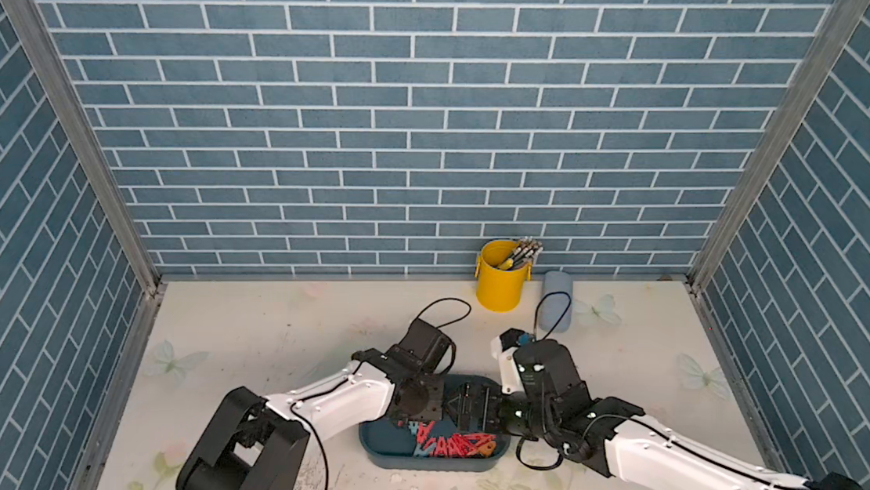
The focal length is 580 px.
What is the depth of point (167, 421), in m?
1.02
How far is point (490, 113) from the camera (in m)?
0.98
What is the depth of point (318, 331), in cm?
114.5
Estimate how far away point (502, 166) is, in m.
1.06
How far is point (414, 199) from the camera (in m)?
1.12
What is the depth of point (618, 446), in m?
0.60
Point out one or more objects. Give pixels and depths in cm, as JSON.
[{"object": "pens in yellow cup", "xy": [523, 255], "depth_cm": 105.4}, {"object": "yellow pen cup", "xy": [500, 287], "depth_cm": 114.8}]
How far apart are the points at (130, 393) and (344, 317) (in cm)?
42.0
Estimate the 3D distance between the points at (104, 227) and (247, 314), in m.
0.31
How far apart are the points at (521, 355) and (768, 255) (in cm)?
64.9
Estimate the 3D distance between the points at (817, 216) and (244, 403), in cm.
93.3
